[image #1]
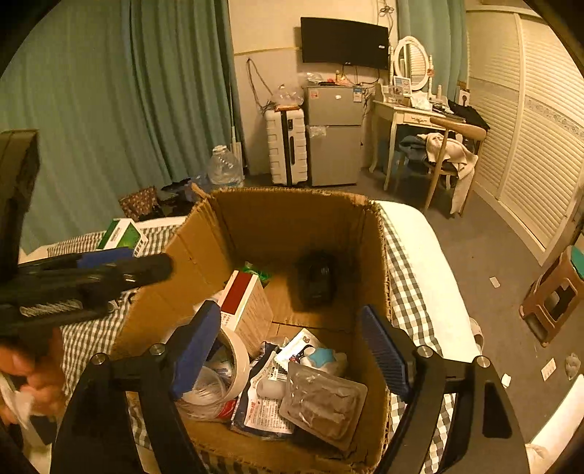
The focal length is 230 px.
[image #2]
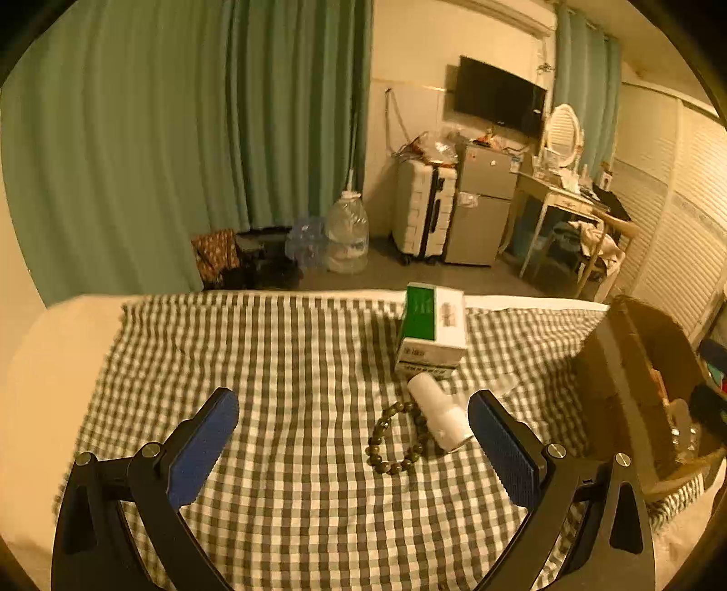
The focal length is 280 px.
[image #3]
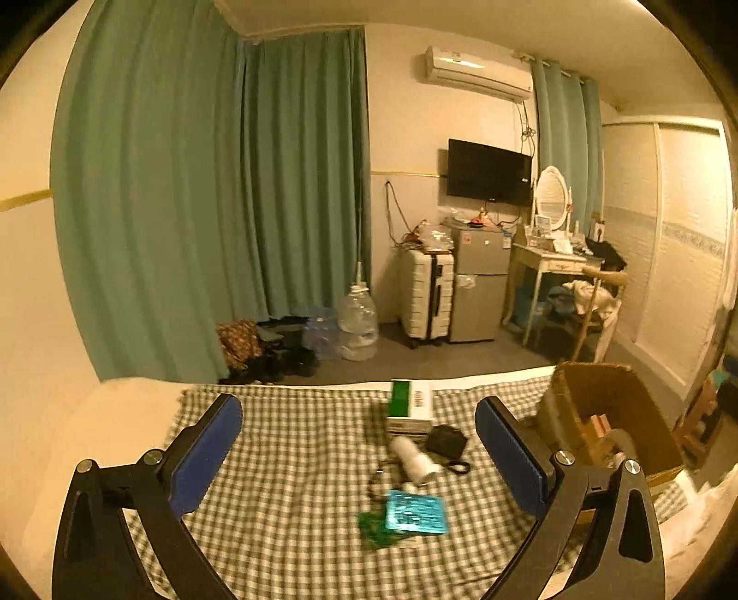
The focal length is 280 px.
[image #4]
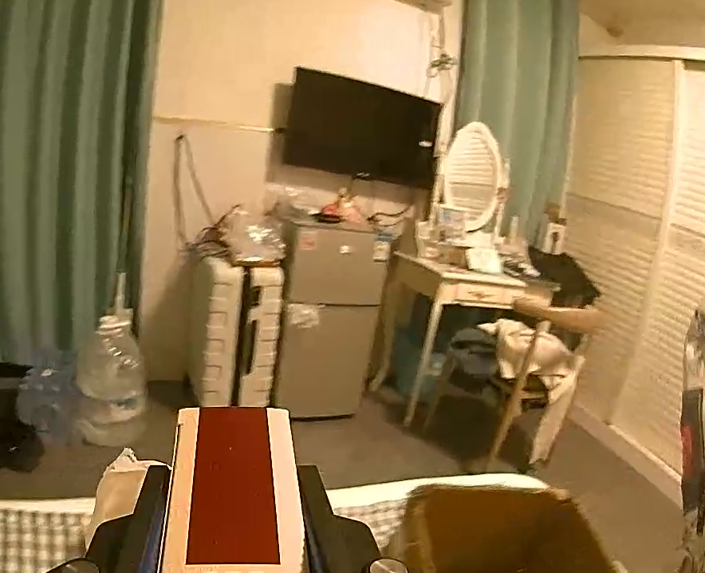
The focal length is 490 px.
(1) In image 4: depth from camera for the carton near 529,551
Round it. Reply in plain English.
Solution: 53 centimeters or so.
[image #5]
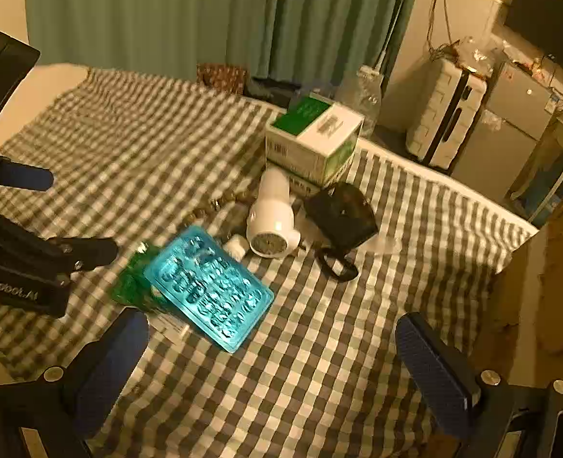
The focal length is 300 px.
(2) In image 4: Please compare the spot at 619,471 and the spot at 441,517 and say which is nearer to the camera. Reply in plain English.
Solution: The closer one is the spot at 441,517.
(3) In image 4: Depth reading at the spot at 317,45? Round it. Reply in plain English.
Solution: Its depth is about 196 centimeters.
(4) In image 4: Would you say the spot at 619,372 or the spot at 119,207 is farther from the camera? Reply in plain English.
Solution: Farther: the spot at 619,372
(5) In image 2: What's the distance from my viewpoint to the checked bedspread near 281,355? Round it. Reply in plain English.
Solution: Around 35 centimeters.
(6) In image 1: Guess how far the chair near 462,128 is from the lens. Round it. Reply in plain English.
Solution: Estimated at 86 centimeters.
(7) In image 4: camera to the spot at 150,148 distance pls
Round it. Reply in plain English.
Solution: Depth: 181 centimeters.
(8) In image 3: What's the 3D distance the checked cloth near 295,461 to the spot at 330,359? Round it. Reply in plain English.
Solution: They're about 134 centimeters apart.
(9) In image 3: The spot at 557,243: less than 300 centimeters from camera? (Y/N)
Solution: Y
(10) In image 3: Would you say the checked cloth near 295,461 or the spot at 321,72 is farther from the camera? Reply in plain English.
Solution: the spot at 321,72
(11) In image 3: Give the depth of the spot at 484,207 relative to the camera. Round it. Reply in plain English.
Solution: 187 centimeters from the camera.
